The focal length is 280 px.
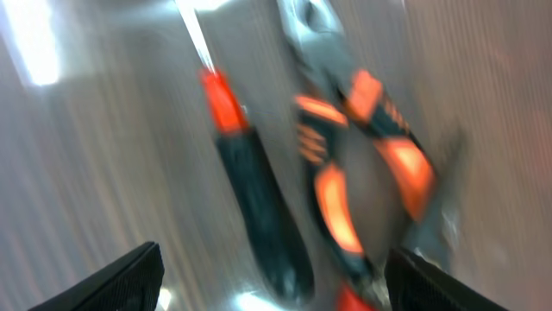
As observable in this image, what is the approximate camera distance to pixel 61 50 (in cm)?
11.6

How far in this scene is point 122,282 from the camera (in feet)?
0.232

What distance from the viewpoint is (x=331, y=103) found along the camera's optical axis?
0.409 feet

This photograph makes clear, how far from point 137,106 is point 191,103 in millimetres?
23

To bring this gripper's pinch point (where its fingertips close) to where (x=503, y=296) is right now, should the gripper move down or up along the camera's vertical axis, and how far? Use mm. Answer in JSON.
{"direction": "down", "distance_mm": 39}

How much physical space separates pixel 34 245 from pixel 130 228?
0.042 m

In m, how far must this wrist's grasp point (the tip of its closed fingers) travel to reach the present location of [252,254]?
0.039

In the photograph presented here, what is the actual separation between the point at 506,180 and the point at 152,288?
0.547 ft

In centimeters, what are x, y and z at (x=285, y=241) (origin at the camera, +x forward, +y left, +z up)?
(11.7, -0.5, -3.6)

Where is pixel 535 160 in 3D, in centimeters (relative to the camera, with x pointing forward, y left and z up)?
(14.0, -13.2, -0.3)

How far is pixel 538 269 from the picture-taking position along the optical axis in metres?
0.145

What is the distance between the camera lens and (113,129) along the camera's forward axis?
12.1cm

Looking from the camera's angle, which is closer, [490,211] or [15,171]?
[15,171]

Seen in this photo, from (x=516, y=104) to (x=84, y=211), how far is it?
20.9 centimetres

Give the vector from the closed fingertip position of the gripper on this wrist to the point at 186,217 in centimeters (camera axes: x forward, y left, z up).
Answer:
(3.2, 3.9, 0.6)

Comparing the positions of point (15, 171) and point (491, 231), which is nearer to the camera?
point (15, 171)

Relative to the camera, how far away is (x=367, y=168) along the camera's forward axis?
13.2 cm

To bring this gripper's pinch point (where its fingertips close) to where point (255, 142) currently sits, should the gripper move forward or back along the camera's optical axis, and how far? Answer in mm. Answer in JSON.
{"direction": "forward", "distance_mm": 24}

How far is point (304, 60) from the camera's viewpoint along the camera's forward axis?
0.124 m

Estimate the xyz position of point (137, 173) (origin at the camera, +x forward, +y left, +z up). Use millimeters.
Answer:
(123, 60, -8)

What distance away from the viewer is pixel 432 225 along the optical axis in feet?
0.430

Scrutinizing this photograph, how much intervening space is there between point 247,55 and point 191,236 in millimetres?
85

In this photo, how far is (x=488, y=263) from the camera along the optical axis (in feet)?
0.468
